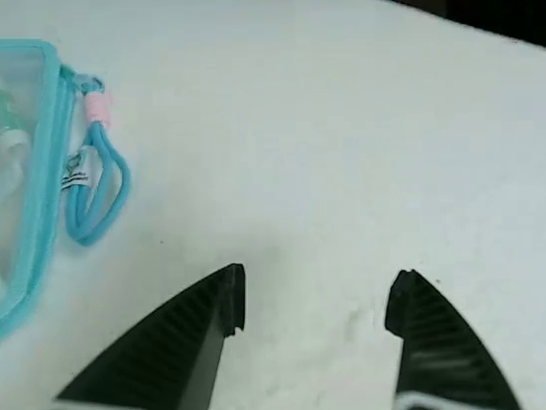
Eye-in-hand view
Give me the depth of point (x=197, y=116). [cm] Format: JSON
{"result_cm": 30.7}
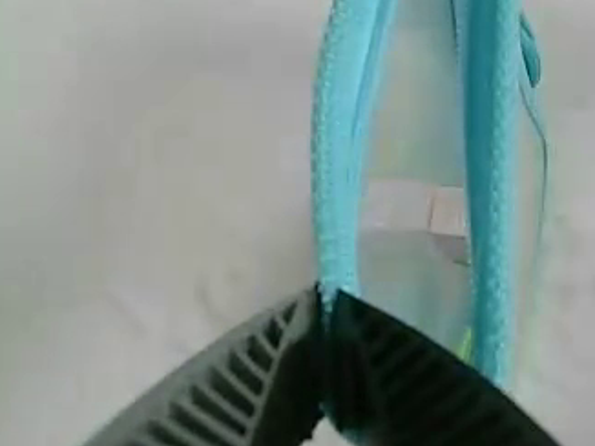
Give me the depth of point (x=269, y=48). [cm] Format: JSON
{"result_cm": 33.6}
